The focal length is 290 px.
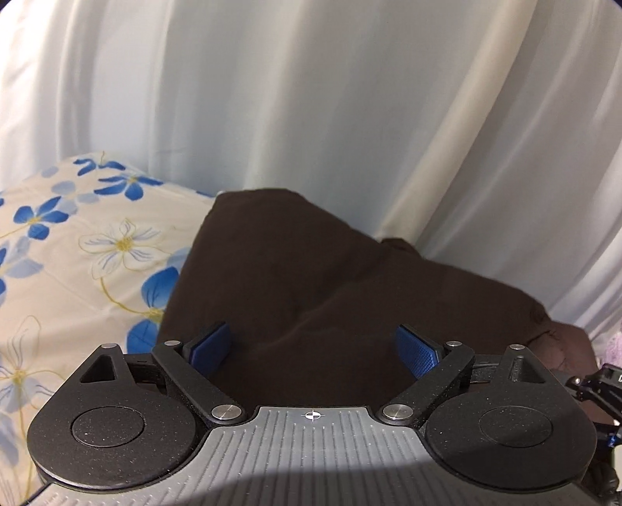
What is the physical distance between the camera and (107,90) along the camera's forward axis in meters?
0.34

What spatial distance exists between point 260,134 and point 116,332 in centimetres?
29.6

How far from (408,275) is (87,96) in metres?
0.57

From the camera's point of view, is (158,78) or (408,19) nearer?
(408,19)

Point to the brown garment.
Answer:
[311,280]

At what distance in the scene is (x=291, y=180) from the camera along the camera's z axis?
1.320 ft

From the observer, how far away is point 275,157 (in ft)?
1.23

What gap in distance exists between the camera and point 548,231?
34.7 centimetres

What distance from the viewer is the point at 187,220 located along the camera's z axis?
0.32 metres

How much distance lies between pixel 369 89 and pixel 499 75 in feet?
0.54

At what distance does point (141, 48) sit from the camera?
297 millimetres

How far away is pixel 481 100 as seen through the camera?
25.9cm

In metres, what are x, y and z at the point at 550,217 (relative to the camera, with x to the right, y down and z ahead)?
(0.368, -0.063, 0.331)

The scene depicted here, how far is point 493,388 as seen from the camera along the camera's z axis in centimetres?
6.2

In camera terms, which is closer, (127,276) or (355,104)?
(127,276)

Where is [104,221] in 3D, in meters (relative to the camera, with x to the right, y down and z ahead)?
(-0.243, -0.043, 0.280)

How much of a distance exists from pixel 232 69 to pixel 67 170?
31.4 cm

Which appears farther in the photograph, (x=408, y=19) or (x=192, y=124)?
(x=192, y=124)
